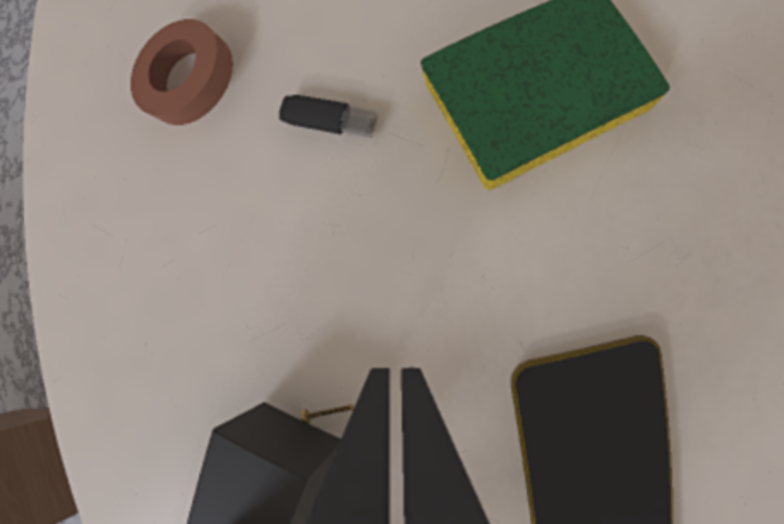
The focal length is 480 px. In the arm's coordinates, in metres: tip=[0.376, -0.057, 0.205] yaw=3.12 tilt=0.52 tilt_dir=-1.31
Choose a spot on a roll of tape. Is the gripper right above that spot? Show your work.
Roll of tape: at (199, 83)
Spot straight below the gripper: (435, 331)
Offset right in the picture: about -0.116 m
Offset up in the picture: about 0.127 m
Picture right, in the arm's axes = (cos(yaw), sin(yaw)) = (cos(3.12), sin(3.12)) = (-1.000, 0.022)
Picture up, in the arm's axes = (-sin(yaw), cos(yaw)) = (-0.022, -1.000)
Move = offset right * picture right + offset up * picture up = -0.116 * (-1.000, 0.022) + 0.127 * (-0.022, -1.000) = (0.113, -0.130) m
New position = tip + move = (0.376, -0.057) + (0.113, -0.130) = (0.489, -0.187) m
Distance to move = sqrt(0.113^2 + (-0.130)^2) = 0.172 m
Lined up (within 0.02 m)? 0.172 >= 0.02, so no
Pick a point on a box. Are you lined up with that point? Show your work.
Box: at (259, 481)
Spot straight below the gripper: (435, 331)
Offset right in the picture: about -0.065 m
Offset up in the picture: about -0.056 m
Picture right, in the arm's axes = (cos(yaw), sin(yaw)) = (cos(3.12), sin(3.12)) = (-1.000, 0.022)
Picture up, in the arm's axes = (-sin(yaw), cos(yaw)) = (-0.022, -1.000)
Move = offset right * picture right + offset up * picture up = -0.065 * (-1.000, 0.022) + (-0.056) * (-0.022, -1.000) = (0.066, 0.055) m
New position = tip + move = (0.376, -0.057) + (0.066, 0.055) = (0.442, -0.002) m
Distance to move = sqrt(0.066^2 + 0.055^2) = 0.086 m
Lined up (within 0.02 m)? 0.086 >= 0.02, so no
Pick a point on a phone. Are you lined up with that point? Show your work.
Phone: at (597, 461)
Spot straight below the gripper: (435, 331)
Offset right in the picture: about 0.076 m
Offset up in the picture: about -0.061 m
Picture right, in the arm's axes = (cos(yaw), sin(yaw)) = (cos(3.12), sin(3.12)) = (-1.000, 0.022)
Picture up, in the arm's axes = (-sin(yaw), cos(yaw)) = (-0.022, -1.000)
Move = offset right * picture right + offset up * picture up = 0.076 * (-1.000, 0.022) + (-0.061) * (-0.022, -1.000) = (-0.075, 0.063) m
New position = tip + move = (0.376, -0.057) + (-0.075, 0.063) = (0.301, 0.006) m
Distance to move = sqrt((-0.075)^2 + 0.063^2) = 0.098 m
Lined up (within 0.02 m)? 0.098 >= 0.02, so no
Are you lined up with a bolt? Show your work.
Bolt: at (309, 416)
Spot straight below the gripper: (435, 331)
Offset right in the picture: about -0.059 m
Offset up in the picture: about -0.041 m
Picture right, in the arm's axes = (cos(yaw), sin(yaw)) = (cos(3.12), sin(3.12)) = (-1.000, 0.022)
Picture up, in the arm's axes = (-sin(yaw), cos(yaw)) = (-0.022, -1.000)
Move = offset right * picture right + offset up * picture up = -0.059 * (-1.000, 0.022) + (-0.041) * (-0.022, -1.000) = (0.060, 0.040) m
New position = tip + move = (0.376, -0.057) + (0.060, 0.040) = (0.436, -0.017) m
Distance to move = sqrt(0.060^2 + 0.040^2) = 0.072 m
Lined up (within 0.02 m)? 0.072 >= 0.02, so no
